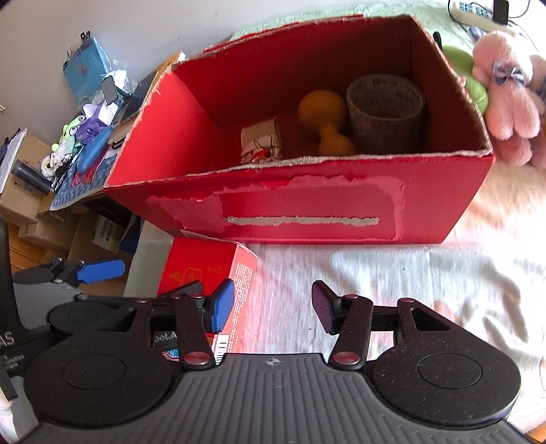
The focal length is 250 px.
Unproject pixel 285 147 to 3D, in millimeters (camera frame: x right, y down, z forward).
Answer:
(11, -85, 263)

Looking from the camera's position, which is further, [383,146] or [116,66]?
[116,66]

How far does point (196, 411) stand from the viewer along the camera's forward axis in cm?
4.0

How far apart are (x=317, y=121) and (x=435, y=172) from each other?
156mm

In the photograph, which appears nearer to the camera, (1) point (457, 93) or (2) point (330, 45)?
(1) point (457, 93)

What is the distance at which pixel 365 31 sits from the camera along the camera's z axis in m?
0.17

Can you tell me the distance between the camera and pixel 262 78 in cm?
24.0

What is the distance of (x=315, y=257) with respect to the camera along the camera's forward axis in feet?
0.72

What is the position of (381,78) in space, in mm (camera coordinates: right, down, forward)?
(102, -144, 205)

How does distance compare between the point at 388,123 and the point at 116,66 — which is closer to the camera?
the point at 388,123

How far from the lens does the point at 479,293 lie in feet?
0.53

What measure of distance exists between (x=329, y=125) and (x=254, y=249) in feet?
0.45

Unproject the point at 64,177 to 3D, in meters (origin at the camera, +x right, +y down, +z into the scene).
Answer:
(-0.643, -0.154, 0.582)

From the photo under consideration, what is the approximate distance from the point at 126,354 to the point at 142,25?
0.71m

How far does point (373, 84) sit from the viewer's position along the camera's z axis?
8.33 inches

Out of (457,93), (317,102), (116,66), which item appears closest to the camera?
(457,93)

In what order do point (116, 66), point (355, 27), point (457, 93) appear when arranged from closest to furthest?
point (457, 93)
point (355, 27)
point (116, 66)

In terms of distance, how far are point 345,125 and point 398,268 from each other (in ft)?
0.47

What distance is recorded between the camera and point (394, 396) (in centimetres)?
4.3

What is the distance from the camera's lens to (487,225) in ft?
0.56

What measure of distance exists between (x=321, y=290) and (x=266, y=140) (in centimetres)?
17.6

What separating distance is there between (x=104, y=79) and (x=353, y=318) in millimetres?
782

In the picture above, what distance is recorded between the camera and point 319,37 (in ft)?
0.61
